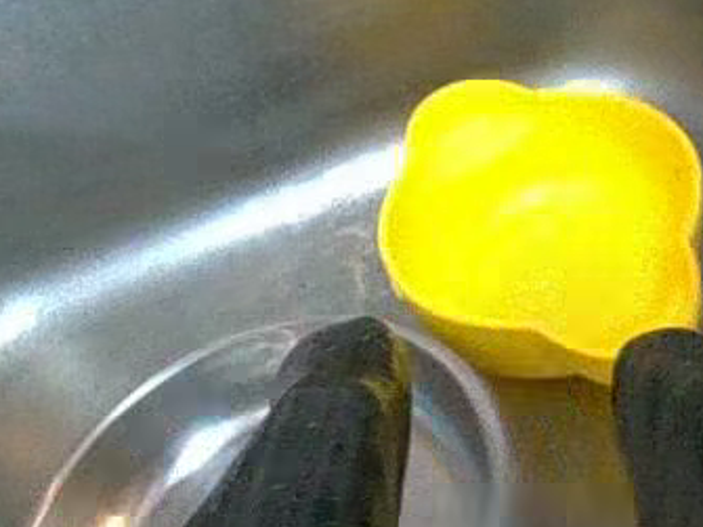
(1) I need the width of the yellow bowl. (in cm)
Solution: 10.3 centimeters.
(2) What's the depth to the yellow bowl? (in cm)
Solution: 30.2 centimeters.
